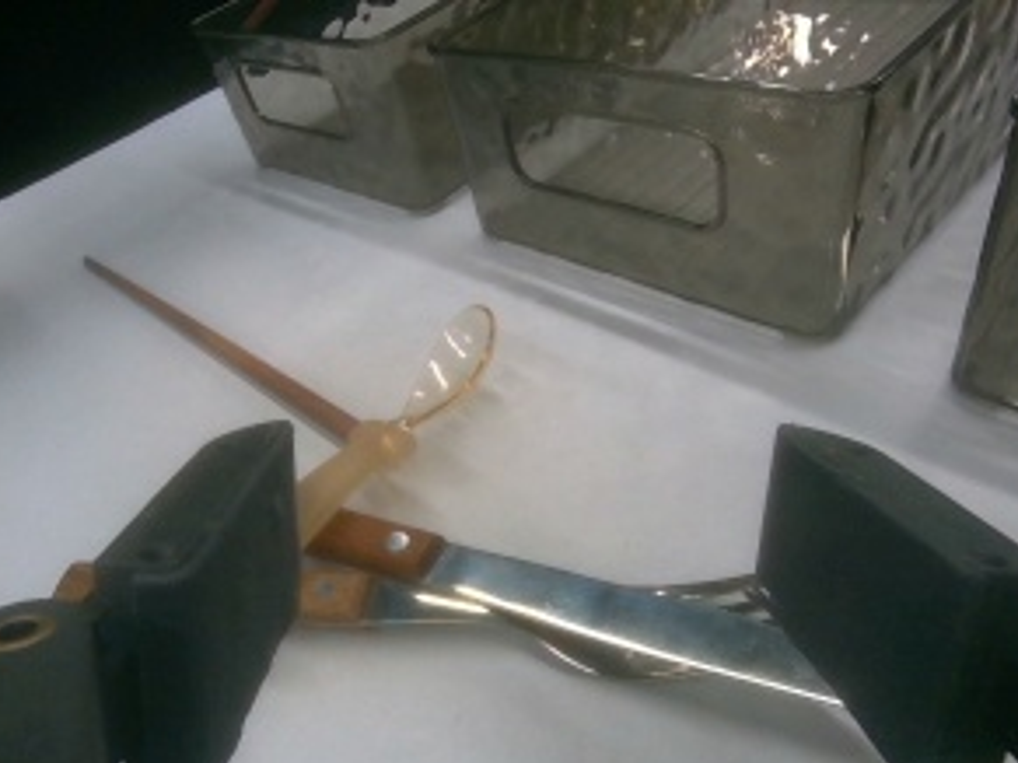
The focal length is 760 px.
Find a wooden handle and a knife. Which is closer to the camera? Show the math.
Wooden handle: pixel (393, 551), depth ≈ 19.2 cm
Knife: pixel (687, 635), depth ≈ 16.2 cm
Compare the depths: 16.2 < 19.2
Closer: knife
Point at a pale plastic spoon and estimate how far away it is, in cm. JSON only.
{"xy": [376, 449], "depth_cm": 20.9}
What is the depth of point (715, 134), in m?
0.200
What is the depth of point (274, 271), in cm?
33.5
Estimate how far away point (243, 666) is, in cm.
7.7
